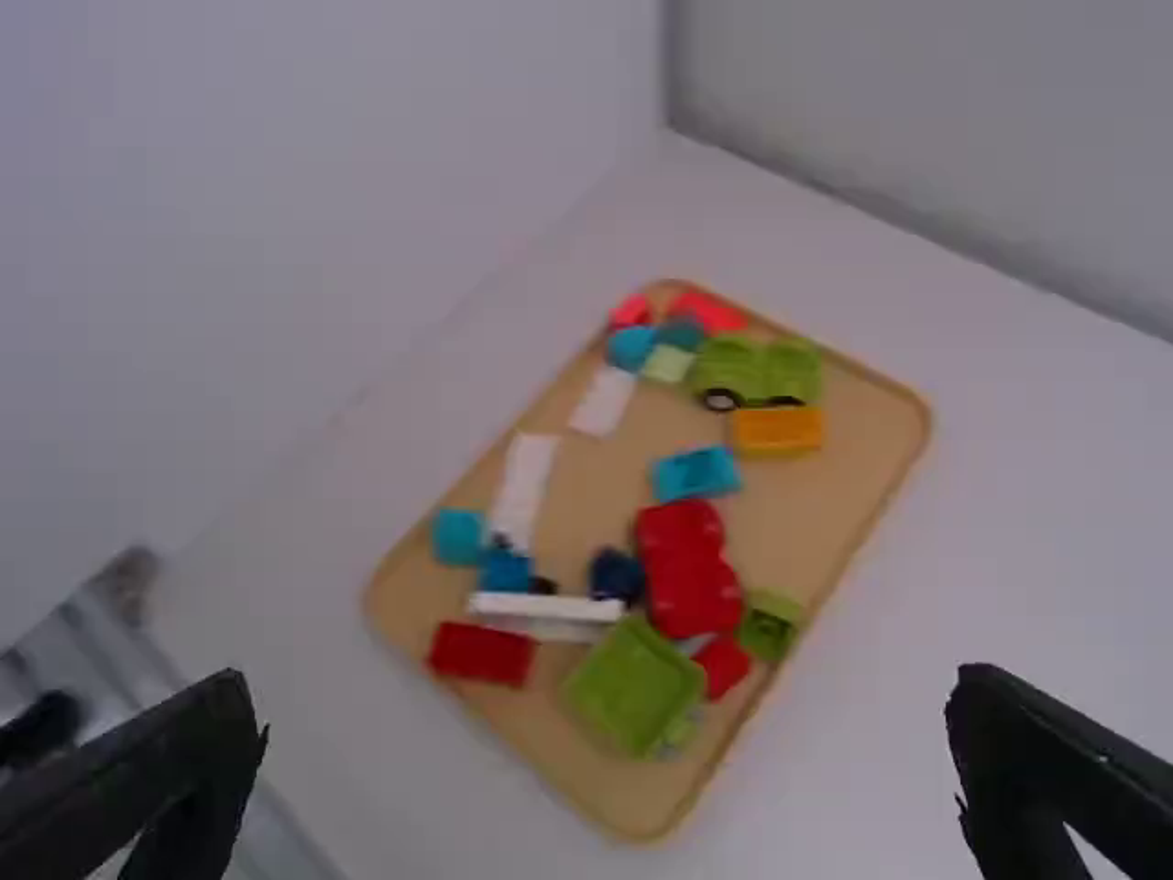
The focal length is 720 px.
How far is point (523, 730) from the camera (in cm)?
45.6
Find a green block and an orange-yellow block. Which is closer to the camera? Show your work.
Green block: at (636, 688), depth ≈ 43.4 cm
Orange-yellow block: at (779, 429), depth ≈ 52.7 cm
Compare the depths: 43.4 < 52.7
Answer: green block
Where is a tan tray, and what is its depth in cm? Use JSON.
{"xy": [803, 512], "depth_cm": 51.2}
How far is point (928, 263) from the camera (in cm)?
62.7
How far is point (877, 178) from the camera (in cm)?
66.2
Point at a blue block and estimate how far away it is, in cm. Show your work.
Position in the image: (706, 472)
Opposite edges: (654, 481), (737, 467)
Size in pixels = sqrt((737 - 654)^2 + (481 - 467)^2) = 84 px
True size ≈ 6.1 cm
Distance from the camera = focal length * true size / size in pixels = 720 * 6.1 / 84 = 52.3 cm
